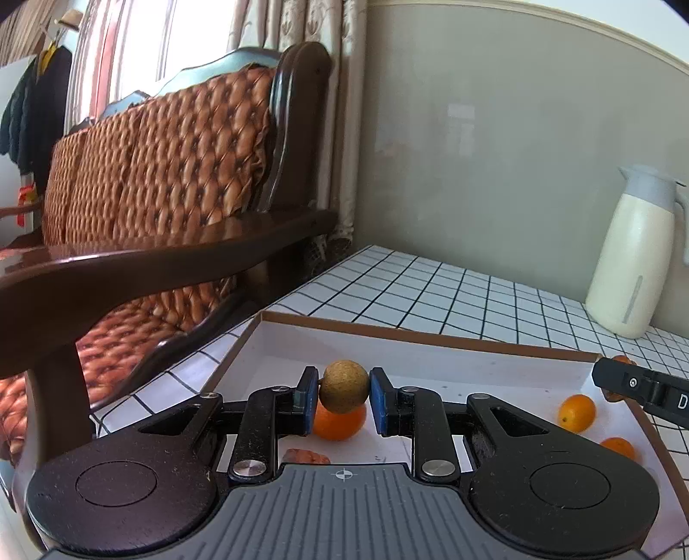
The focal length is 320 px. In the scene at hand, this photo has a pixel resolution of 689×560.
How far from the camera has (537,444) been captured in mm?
62

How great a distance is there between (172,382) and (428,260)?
48.3cm

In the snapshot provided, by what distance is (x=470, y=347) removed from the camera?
0.26m

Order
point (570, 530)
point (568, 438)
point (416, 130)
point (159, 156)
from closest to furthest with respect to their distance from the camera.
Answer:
point (570, 530)
point (568, 438)
point (416, 130)
point (159, 156)

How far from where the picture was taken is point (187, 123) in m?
0.55

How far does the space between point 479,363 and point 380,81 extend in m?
0.57

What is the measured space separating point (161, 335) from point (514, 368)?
591mm

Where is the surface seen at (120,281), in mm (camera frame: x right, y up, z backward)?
(-202, 15, -239)

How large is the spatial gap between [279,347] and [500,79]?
0.59 metres

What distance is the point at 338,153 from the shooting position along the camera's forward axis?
595mm

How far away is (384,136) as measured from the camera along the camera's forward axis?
587 millimetres

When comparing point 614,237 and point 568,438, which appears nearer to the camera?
point 568,438

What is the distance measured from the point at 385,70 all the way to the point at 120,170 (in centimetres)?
73.5

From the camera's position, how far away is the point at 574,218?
47.1 centimetres

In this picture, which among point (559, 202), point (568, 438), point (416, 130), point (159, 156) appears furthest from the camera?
point (159, 156)

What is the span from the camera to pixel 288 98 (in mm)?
462

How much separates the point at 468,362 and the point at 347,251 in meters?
0.46

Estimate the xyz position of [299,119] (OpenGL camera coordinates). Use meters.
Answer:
(-0.080, 0.314, -0.501)

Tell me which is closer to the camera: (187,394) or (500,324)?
(187,394)

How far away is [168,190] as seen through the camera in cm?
57.8

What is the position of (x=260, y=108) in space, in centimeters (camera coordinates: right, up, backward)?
(-14.7, 33.2, -48.0)

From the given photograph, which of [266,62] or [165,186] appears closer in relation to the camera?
[266,62]

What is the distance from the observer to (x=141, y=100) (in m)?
0.70
